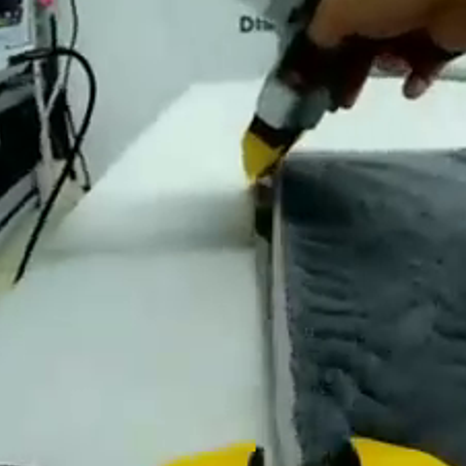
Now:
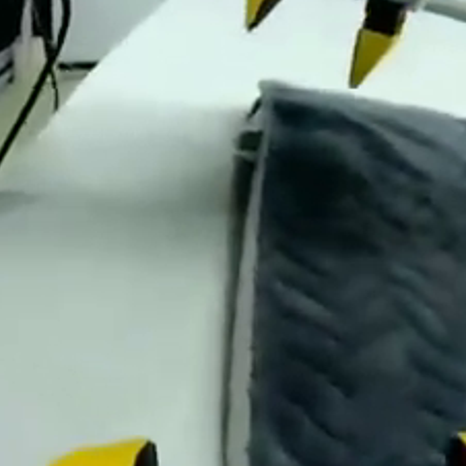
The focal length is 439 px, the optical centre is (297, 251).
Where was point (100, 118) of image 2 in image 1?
[126, 199]
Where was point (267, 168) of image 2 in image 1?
[283, 211]
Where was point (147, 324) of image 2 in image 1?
[190, 337]
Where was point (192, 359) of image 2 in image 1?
[235, 358]
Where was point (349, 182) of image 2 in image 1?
[357, 209]
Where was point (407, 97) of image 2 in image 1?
[402, 146]
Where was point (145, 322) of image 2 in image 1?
[188, 336]
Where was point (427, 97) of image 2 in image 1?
[421, 143]
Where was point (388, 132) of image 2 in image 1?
[381, 171]
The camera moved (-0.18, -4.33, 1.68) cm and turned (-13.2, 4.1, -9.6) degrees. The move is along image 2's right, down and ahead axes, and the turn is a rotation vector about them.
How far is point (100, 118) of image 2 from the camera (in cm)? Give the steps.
Same point in image 1: (126, 199)
Lens distortion: too large to triangulate
Depth by eye: about 28.8 cm
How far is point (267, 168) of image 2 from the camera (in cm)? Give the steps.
Same point in image 1: (283, 211)
Lens distortion: small
Without the rotation = (283, 211) rotated by (13.2, -4.1, 9.6) degrees = (266, 100)
Disparity in y = 100 - 168 = -68 px
Pixels from centre = 100 - 251 = -151 px
Depth = (focal length * move down - pixels from centre * move ahead) / disparity = (439 * (-4.33) - (-151) * 1.68) / (-68) = (-1900.87 - (-253.68)) / (-68) = -1647.19 / (-68) = 24.2 cm
